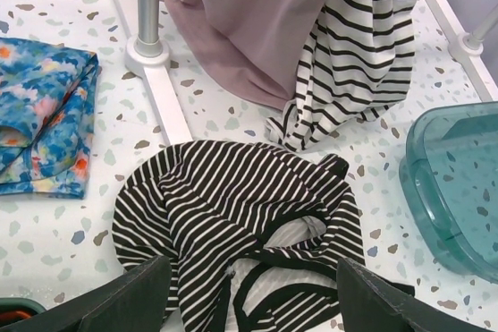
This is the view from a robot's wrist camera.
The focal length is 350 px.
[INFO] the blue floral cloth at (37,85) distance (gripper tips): 14.2in.
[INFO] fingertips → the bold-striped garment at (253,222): 8.2in.
